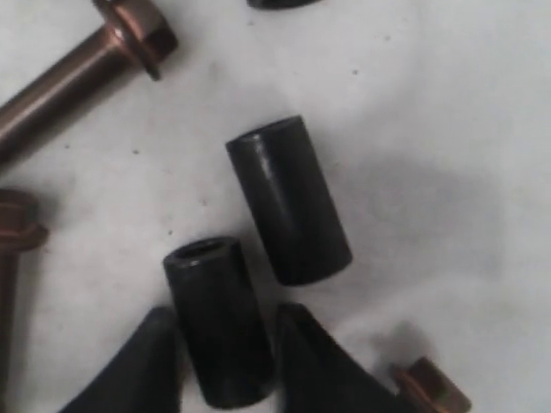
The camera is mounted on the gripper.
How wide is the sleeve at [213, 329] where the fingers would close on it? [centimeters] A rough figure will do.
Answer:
Roughly 2 centimeters
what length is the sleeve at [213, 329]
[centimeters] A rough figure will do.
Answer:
Roughly 4 centimeters
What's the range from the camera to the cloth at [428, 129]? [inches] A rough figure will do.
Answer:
Roughly 5 inches
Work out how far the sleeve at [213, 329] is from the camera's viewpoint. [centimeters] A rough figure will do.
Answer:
Roughly 10 centimeters
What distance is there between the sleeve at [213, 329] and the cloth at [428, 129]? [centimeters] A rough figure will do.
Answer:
Roughly 7 centimeters
